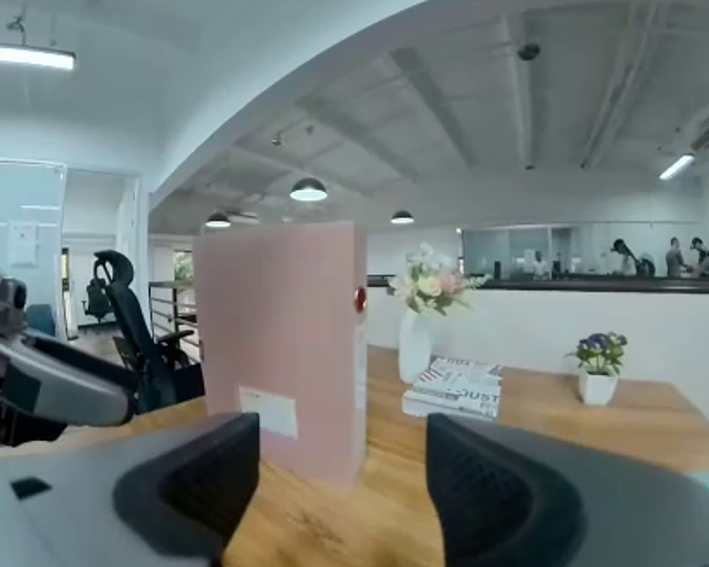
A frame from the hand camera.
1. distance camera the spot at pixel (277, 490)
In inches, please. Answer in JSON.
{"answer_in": 10.4}
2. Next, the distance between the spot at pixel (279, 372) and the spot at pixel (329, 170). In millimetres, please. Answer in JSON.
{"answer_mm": 5755}
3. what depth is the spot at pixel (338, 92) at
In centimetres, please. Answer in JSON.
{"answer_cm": 309.9}
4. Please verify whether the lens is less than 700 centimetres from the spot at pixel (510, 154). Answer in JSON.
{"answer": true}
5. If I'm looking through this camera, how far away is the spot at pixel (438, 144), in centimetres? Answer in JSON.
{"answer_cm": 462.4}
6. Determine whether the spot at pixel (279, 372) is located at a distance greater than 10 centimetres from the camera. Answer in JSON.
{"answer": true}
